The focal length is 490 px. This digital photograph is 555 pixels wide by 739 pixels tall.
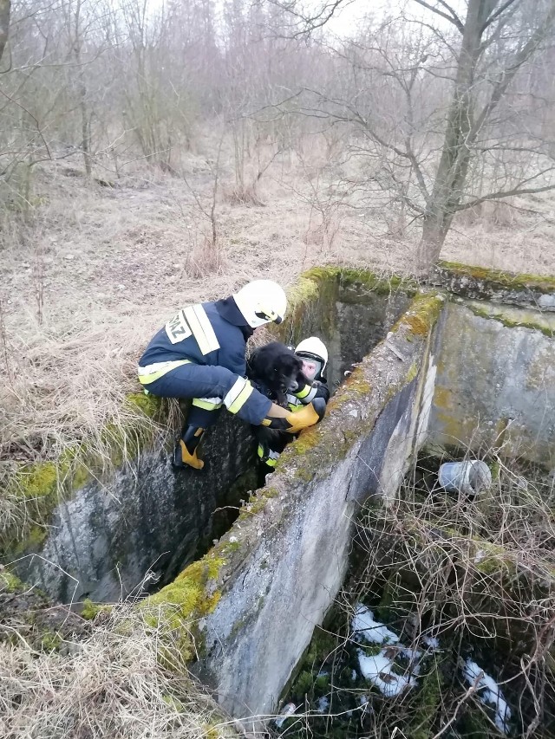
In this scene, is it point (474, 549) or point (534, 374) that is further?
point (534, 374)

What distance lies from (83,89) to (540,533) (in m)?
10.2

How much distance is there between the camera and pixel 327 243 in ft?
22.5

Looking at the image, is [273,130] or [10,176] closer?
[10,176]

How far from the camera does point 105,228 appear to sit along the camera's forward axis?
726 centimetres

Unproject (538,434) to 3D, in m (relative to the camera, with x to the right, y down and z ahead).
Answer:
(2.87, 0.72, 5.45)

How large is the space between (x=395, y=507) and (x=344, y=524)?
3.31 ft

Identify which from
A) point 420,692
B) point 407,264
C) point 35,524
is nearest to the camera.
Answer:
point 35,524

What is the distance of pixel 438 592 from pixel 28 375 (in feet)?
10.4

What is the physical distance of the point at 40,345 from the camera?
392 centimetres

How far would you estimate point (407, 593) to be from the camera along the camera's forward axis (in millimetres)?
3789

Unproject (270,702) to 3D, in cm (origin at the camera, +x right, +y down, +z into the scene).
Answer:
(-4, 203, 302)

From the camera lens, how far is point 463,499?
12.7 feet

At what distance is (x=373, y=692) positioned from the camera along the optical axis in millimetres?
3359

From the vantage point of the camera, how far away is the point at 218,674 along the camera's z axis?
2.25 meters

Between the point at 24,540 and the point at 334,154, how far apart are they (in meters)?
8.91

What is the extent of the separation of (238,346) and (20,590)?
1.85m

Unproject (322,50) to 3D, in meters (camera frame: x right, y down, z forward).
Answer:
(0.71, -5.05, 7.83)

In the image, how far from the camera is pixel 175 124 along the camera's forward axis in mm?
11414

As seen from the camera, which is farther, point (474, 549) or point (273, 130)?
point (273, 130)

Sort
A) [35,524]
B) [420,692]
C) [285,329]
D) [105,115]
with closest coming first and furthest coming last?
[35,524] < [420,692] < [285,329] < [105,115]

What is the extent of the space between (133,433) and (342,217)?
21.3ft

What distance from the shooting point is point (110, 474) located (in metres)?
3.05
